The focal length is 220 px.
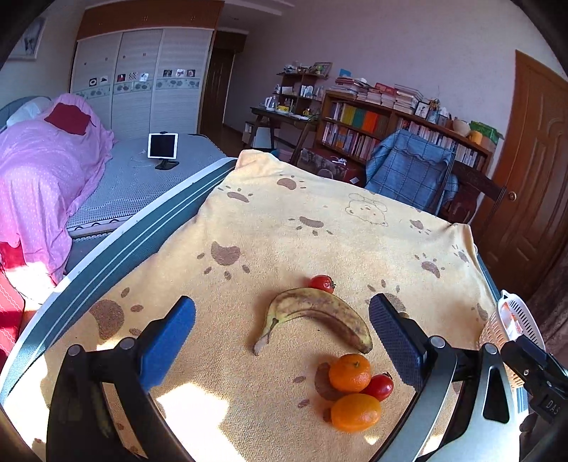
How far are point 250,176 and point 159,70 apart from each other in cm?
347.7

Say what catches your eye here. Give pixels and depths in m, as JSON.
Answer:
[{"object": "cherry tomato", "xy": [380, 386], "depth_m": 0.149}, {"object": "spotted banana", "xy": [316, 313], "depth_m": 0.216}]

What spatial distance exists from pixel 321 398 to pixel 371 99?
193.8cm

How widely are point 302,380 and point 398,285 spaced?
0.682 feet

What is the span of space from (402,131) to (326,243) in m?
1.361

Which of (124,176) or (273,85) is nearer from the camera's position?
(124,176)

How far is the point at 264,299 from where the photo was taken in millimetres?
237

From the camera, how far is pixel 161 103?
2609 millimetres

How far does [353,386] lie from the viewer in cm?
14.9

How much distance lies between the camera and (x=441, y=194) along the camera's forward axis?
3.443 feet

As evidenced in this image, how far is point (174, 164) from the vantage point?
1.322 meters

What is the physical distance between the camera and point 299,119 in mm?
1979

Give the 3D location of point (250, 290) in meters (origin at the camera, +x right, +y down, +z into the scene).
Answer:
(-0.036, 0.064, 0.244)

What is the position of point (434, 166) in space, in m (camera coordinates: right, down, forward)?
(0.923, -0.410, 1.046)

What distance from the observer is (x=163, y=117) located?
2767 millimetres

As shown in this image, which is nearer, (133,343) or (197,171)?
(133,343)

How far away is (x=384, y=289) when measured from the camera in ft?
0.922

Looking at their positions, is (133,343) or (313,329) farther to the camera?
(313,329)
